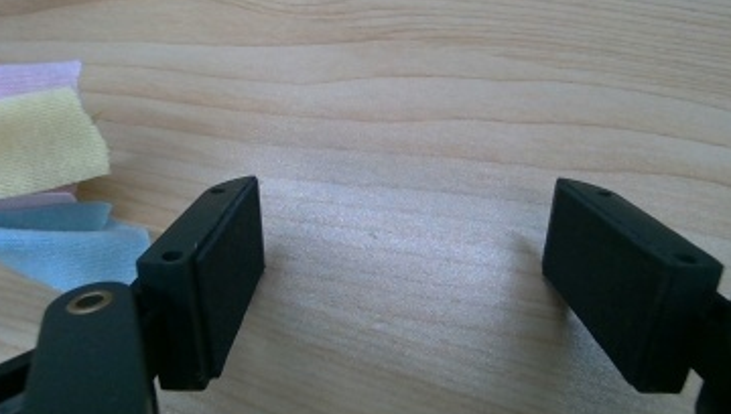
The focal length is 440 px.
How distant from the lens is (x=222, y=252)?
72 mm

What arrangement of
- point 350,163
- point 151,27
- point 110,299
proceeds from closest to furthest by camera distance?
point 110,299 < point 350,163 < point 151,27

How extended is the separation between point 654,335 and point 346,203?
0.231 feet

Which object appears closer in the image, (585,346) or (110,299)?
(110,299)

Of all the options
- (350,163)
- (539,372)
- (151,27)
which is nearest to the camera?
(539,372)

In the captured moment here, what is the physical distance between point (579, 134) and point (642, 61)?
0.04m

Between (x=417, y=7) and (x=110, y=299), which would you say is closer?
(x=110, y=299)

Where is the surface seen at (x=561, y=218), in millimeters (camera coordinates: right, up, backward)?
(38, -2, -85)

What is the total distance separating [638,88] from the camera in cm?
13.0

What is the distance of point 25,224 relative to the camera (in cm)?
8.7

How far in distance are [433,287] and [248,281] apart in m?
0.04

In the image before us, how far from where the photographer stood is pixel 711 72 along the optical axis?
0.438 ft

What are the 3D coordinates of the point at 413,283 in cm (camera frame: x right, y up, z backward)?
(1.1, -1.8, -10.4)

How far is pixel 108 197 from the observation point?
4.49 inches

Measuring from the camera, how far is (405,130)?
4.85 inches

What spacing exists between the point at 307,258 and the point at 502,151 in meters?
0.06

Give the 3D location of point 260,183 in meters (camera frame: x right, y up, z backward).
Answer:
(-0.027, 0.006, -0.116)

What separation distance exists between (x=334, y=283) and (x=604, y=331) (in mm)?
56

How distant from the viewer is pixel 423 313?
0.330 feet

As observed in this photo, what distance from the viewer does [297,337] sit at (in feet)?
0.32

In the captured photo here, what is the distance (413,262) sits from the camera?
106 millimetres

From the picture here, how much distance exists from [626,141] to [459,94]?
48mm

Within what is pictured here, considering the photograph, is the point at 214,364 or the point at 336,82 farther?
the point at 336,82
